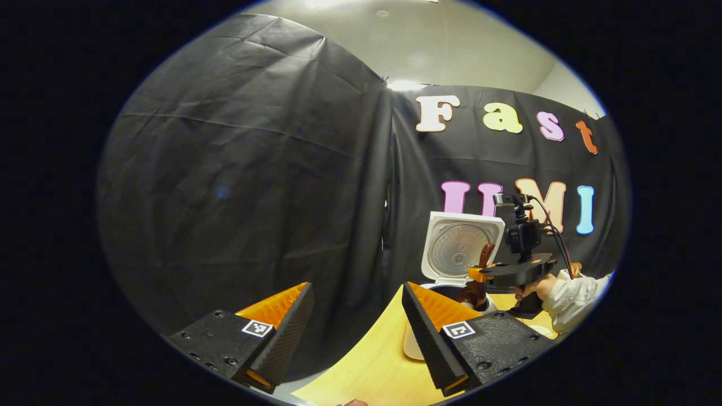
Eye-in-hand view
depth reading for the point at 415,160 (centimeters) = 100.2
the point at 269,83–the point at 299,274 distance (centimeters) = 70.3
the point at 312,173–the point at 478,196 distance (centimeters) = 79.0
range to the point at 287,106 (centimeters) = 42.9
Euclidean distance the point at 287,106 to the point at 233,246 (centimeters) = 46.8
the point at 269,83-the point at 312,173 closer to camera = point at 269,83
